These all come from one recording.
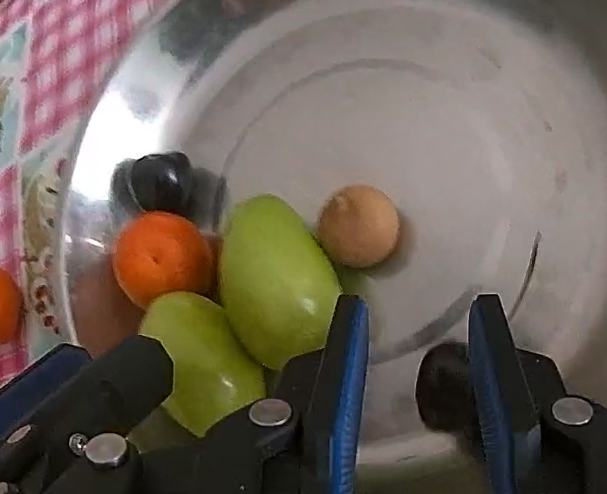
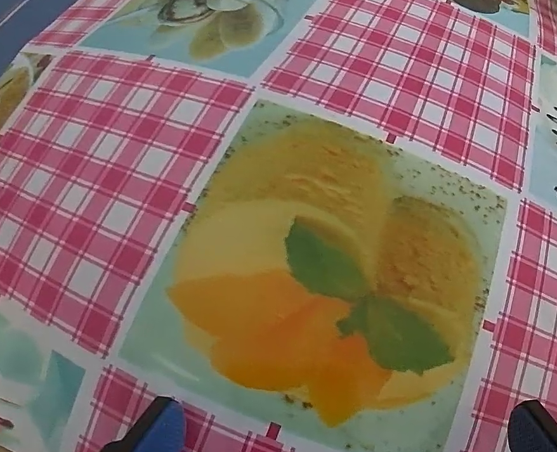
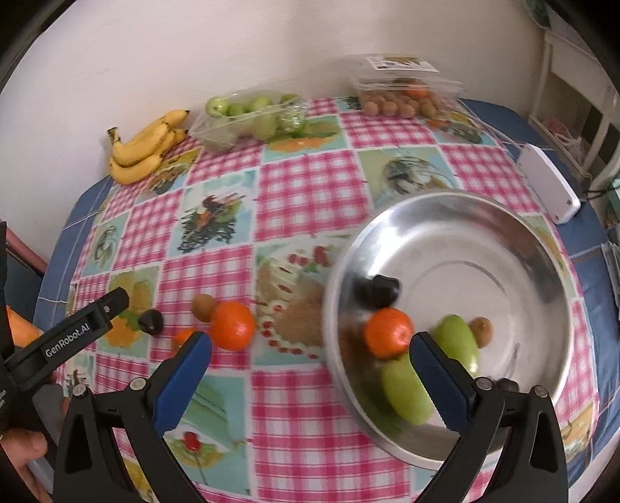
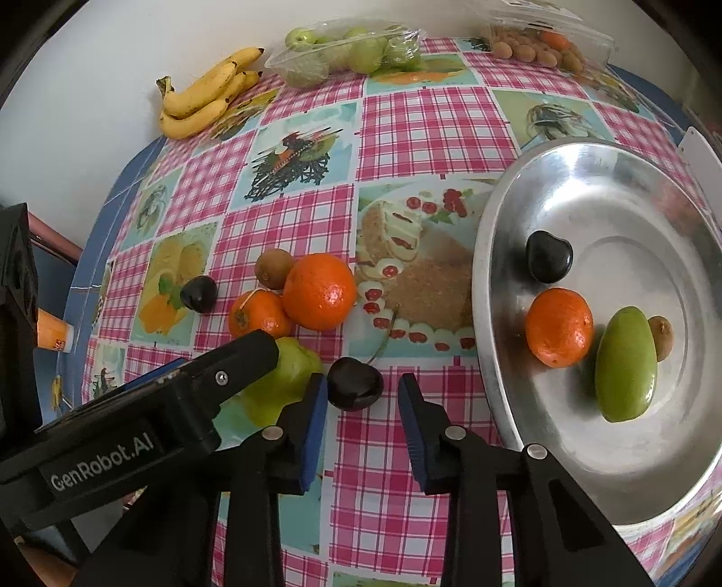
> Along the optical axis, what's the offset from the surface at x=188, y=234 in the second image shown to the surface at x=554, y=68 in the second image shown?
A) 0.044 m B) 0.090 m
A
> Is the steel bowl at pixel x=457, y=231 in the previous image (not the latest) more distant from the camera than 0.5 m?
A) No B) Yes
A
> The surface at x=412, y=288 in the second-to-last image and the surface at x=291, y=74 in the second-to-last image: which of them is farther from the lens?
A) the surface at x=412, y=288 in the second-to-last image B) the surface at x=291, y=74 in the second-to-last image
B
